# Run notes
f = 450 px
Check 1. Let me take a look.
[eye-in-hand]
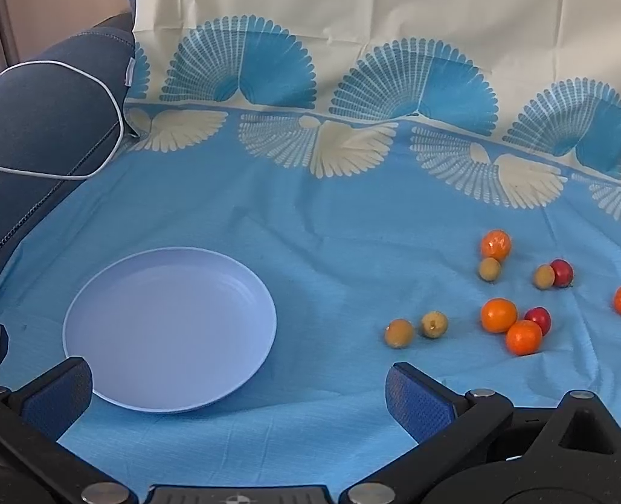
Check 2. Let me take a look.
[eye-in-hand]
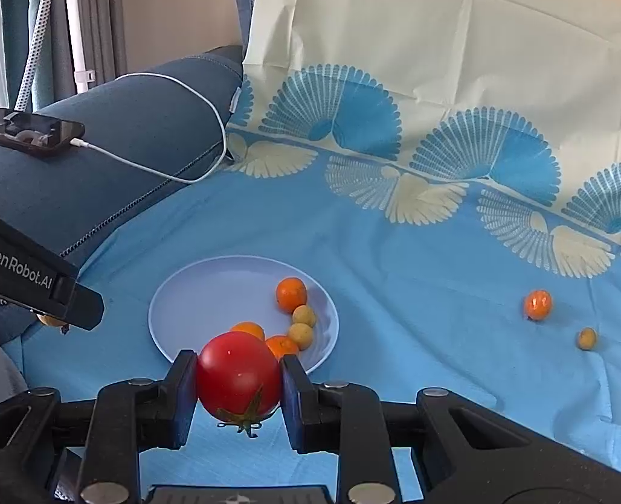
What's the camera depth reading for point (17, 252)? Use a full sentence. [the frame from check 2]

Point (17, 252) is at a depth of 12.2 cm.

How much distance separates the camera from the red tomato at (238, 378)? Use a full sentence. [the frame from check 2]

The picture puts the red tomato at (238, 378) at a depth of 12.3 cm.

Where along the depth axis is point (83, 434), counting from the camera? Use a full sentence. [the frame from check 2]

Point (83, 434) lies at roughly 8.0 cm from the camera.

